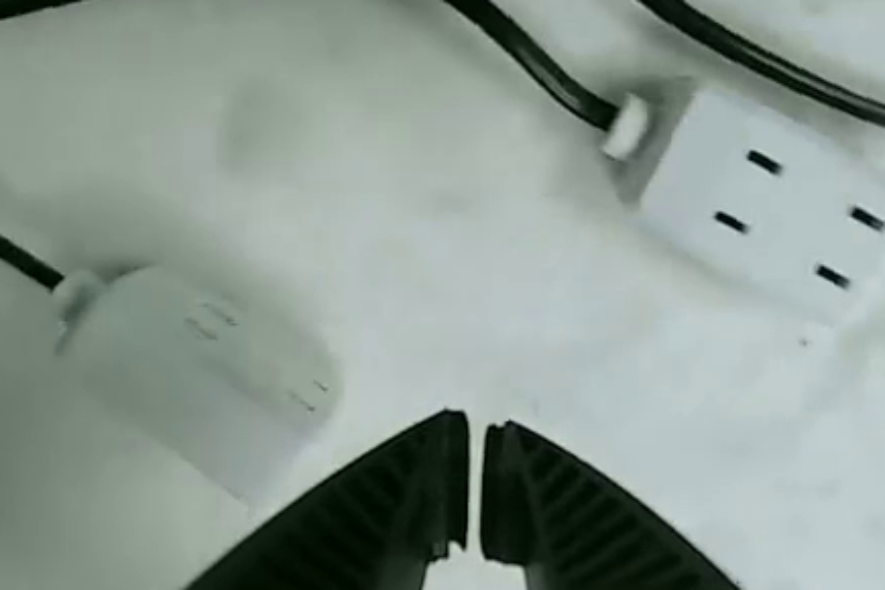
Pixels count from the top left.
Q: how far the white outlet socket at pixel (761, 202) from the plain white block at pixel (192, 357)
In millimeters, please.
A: 109 millimetres
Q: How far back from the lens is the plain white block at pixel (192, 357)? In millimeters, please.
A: 169 millimetres
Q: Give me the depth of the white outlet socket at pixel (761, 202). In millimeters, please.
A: 169 millimetres
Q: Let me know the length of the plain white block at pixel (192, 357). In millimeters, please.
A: 48 millimetres
